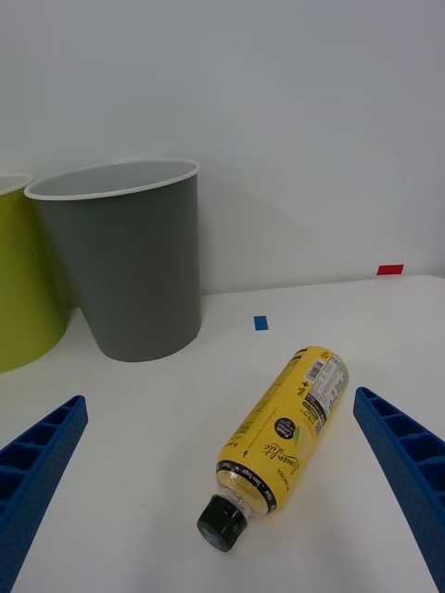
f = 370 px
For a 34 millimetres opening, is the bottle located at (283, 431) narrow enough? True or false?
false
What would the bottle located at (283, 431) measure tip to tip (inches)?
around 8.1 inches
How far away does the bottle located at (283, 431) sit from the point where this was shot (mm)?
around 298 millimetres
